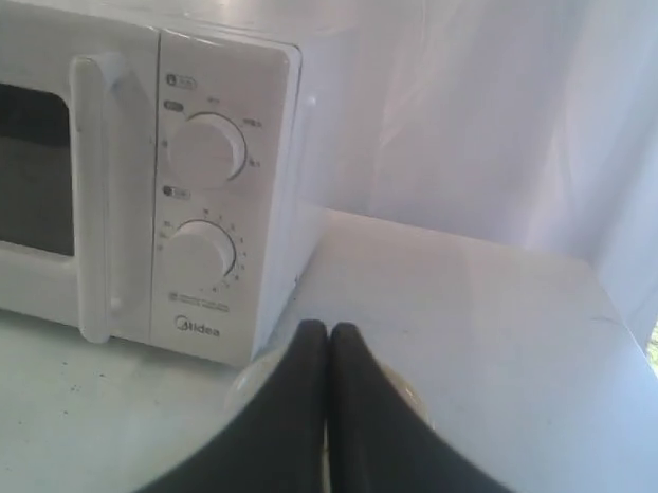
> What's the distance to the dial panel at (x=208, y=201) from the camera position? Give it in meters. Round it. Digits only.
0.34
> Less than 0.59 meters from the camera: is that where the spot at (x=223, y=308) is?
Yes.
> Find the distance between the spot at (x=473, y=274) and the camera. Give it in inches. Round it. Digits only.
25
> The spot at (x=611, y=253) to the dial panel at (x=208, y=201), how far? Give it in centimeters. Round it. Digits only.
64
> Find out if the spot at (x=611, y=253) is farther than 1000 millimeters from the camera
No.
